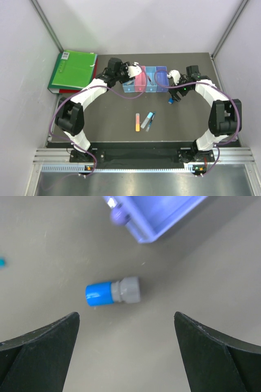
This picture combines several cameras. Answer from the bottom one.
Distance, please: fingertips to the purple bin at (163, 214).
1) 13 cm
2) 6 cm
1

